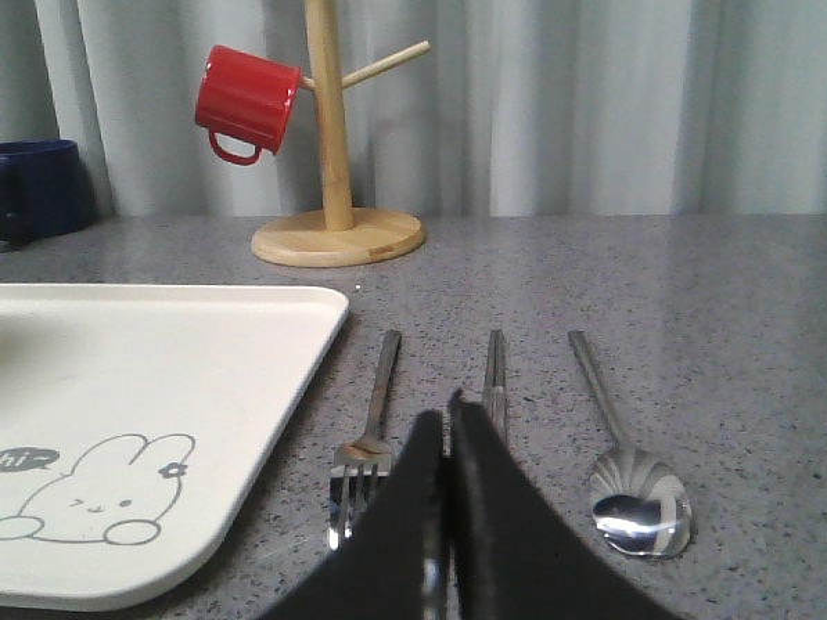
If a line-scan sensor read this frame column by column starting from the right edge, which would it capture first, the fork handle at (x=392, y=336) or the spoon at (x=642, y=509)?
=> The spoon.
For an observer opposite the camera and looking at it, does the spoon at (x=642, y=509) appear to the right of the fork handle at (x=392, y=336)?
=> No.
